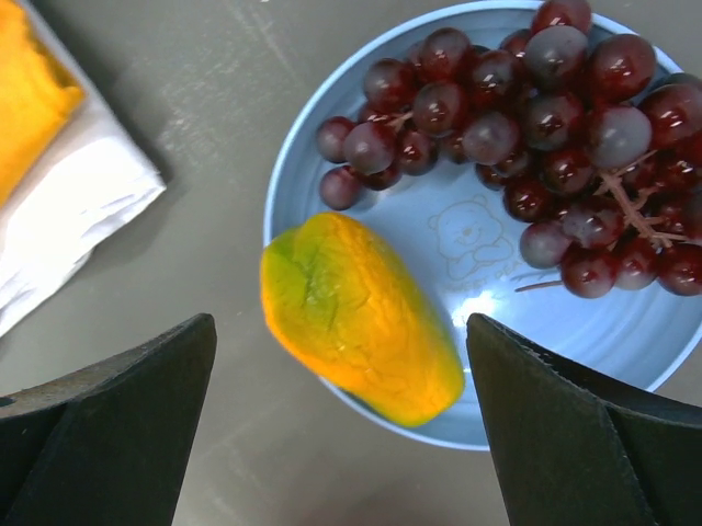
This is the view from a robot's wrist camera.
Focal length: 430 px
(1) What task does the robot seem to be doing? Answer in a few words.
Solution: picking or placing fruit
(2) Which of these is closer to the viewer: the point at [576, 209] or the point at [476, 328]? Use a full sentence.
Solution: The point at [576, 209] and the point at [476, 328] differ in depth, and the closer of them is the point at [476, 328].
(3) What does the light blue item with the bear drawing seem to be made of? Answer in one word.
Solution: plastic
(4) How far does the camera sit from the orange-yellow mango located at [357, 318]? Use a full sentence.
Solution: The distance from the camera to the orange-yellow mango located at [357, 318] is 16.3 cm.
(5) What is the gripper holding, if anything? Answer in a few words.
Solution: nothing, its jaws are open
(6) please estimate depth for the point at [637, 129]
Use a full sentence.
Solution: The point at [637, 129] appears at a camera distance of 13.3 cm.
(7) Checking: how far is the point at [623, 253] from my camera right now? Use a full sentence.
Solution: Relative to the camera, the point at [623, 253] sits at a depth of 16.8 cm.
